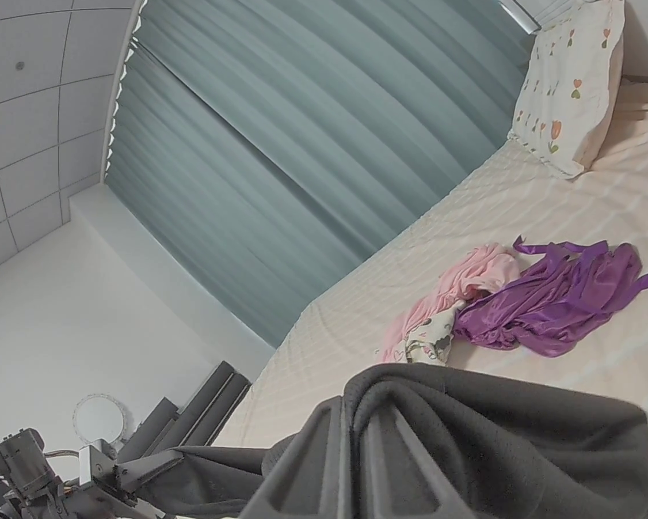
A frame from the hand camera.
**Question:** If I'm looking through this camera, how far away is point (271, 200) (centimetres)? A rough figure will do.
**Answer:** Approx. 214 cm.

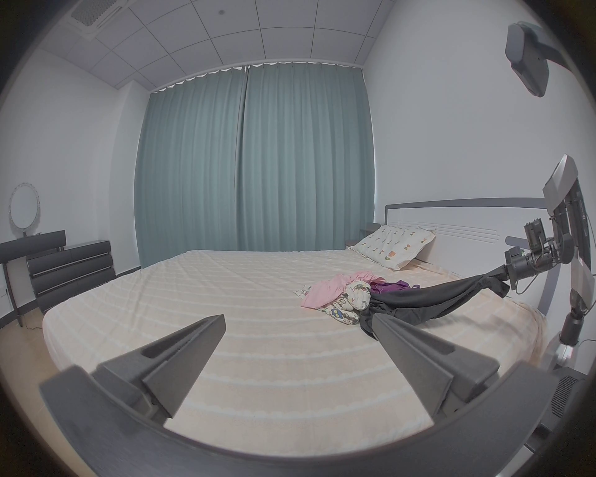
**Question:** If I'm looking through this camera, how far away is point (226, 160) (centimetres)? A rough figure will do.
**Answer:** Approx. 171 cm.

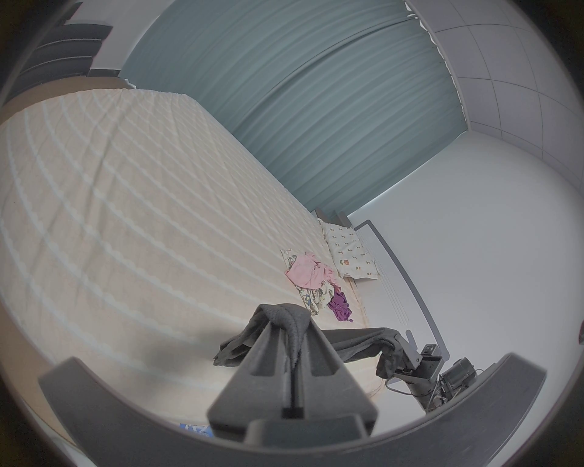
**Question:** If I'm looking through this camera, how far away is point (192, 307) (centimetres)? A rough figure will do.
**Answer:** Approx. 27 cm.

